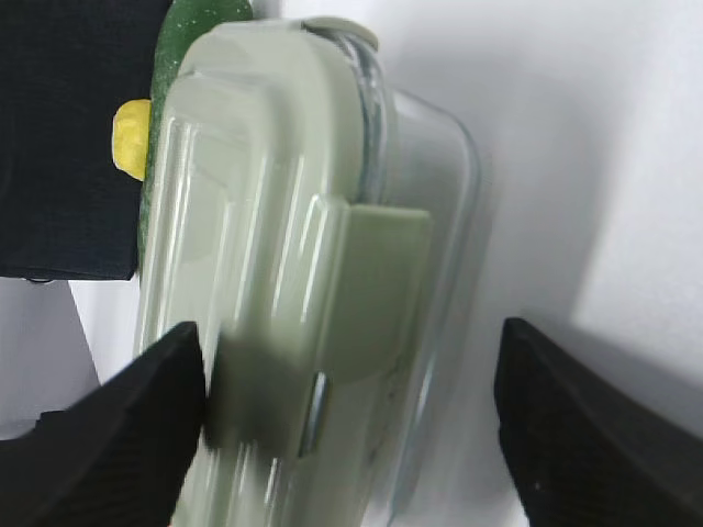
Query: Can you estimate how far point (45, 435) is from point (618, 31), in metres?
Result: Point (618, 31) and point (45, 435) are 0.120 meters apart.
Query: How much distance lies between point (562, 283) and point (480, 204), point to point, in metres?
Result: In the real scene, point (562, 283) and point (480, 204) are separated by 0.030 meters, point to point.
Query: How much more distant from the viewpoint is point (296, 66) than point (45, 435), in metres?
Result: In this image, point (296, 66) is behind point (45, 435) by roughly 0.034 meters.
Query: what's the real distance point (328, 152) to point (296, 66)
In metres, please.
Result: The actual distance between point (328, 152) and point (296, 66) is close to 0.023 meters.
Query: Report the depth value at point (562, 283). In metres, please.
Result: From where the picture was taken, point (562, 283) is about 0.114 meters away.
Query: Quick one: depth of point (618, 31), in metres?
Result: Measured from the camera, point (618, 31) is 0.105 meters away.
